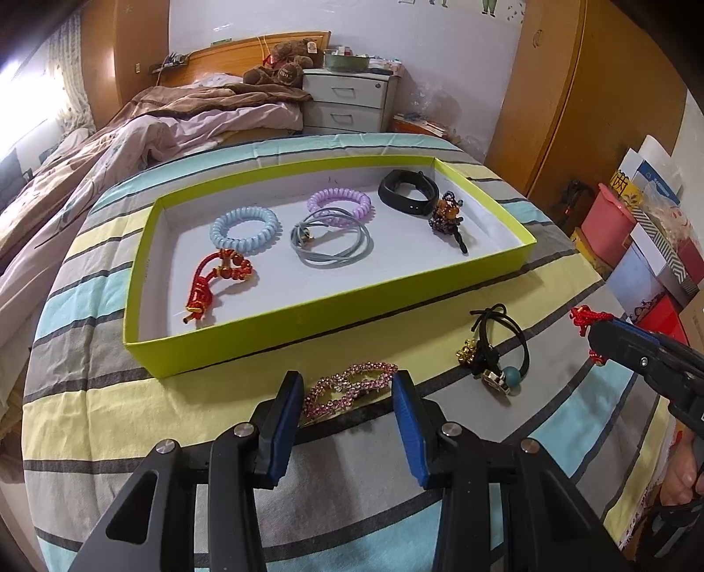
Prompt: Estimate the distance that separates pixel (x=416, y=486) and the striped bedspread near (x=132, y=409).
Options: 9 cm | 15 cm
Response: 15 cm

Prompt: Please report how much more distance separates the camera from pixel (x=292, y=122) than from the striped bedspread near (x=132, y=409).
Options: 30 cm | 43 cm | 61 cm | 86 cm
Response: 86 cm

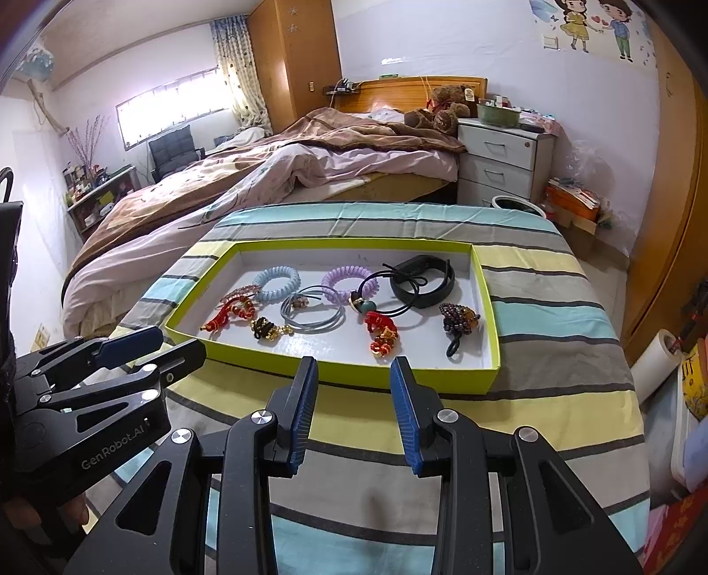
Prompt: Estimate the distance that separates pixel (x=456, y=209) and the unmade bed near (x=275, y=177).
Options: 26 cm | 12 cm | 124 cm | 57 cm
Response: 57 cm

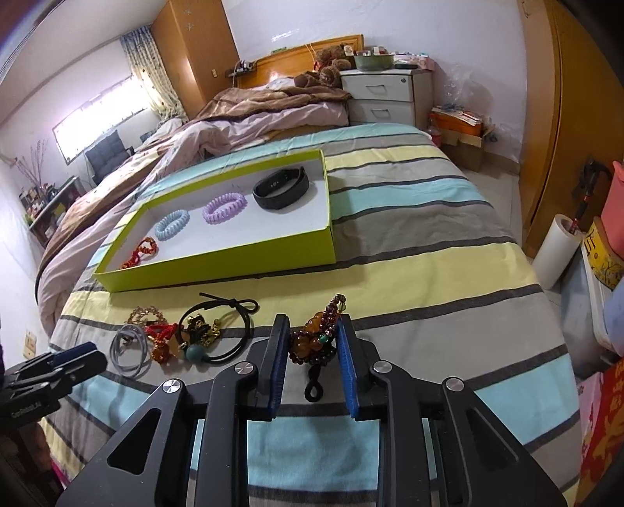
Prompt: Estimate the distance that separates the white nightstand near (x=386, y=98) and the lime-green tray near (x=218, y=269).
Options: 53 cm | 120 cm | 80 cm
Response: 120 cm

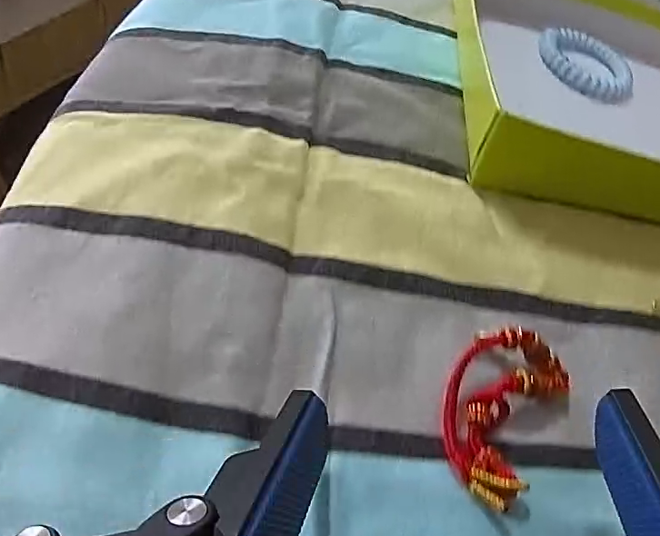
Prompt: Estimate the distance that separates the striped blanket near (x=309, y=202) and pixel (x=534, y=54).
Options: 16 cm | 31 cm | 8 cm | 61 cm
Response: 16 cm

